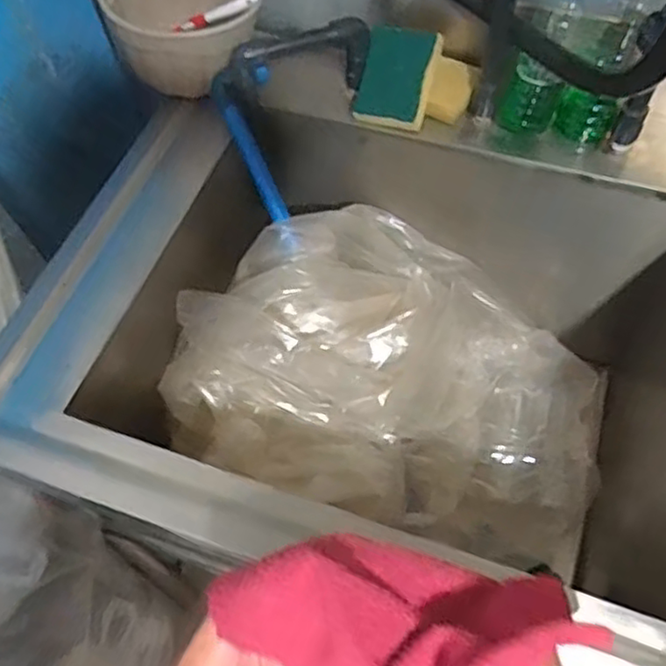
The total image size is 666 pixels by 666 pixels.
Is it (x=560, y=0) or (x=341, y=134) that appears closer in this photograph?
(x=560, y=0)

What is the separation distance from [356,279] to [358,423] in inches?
6.56

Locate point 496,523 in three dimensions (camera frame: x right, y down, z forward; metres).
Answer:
(0.205, 0.239, 0.850)

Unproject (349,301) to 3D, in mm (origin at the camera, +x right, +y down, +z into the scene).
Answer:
(19, -37, 785)

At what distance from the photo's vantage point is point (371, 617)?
0.427 m

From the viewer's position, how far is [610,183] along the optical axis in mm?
733

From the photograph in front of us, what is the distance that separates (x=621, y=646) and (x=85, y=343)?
1.685 feet

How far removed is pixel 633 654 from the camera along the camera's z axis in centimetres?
49.8

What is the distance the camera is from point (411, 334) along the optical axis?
79.4 centimetres

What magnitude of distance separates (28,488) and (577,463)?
2.132ft

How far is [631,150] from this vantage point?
74.5 cm

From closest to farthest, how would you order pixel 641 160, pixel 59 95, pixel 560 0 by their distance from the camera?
pixel 560 0
pixel 641 160
pixel 59 95

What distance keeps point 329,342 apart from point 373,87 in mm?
289

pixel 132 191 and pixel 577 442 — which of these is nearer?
pixel 132 191

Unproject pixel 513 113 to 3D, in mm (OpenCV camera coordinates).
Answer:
(193, -234, 723)

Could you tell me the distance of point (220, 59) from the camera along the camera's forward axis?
2.463 ft

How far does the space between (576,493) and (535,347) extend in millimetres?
198

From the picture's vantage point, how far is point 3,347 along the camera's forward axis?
2.054 feet

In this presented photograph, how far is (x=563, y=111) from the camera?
74.2 centimetres

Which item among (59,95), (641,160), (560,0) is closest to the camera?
(560,0)

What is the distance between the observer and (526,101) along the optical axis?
2.345ft

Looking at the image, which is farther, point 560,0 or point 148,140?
point 148,140

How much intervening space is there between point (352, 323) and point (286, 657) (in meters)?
0.429
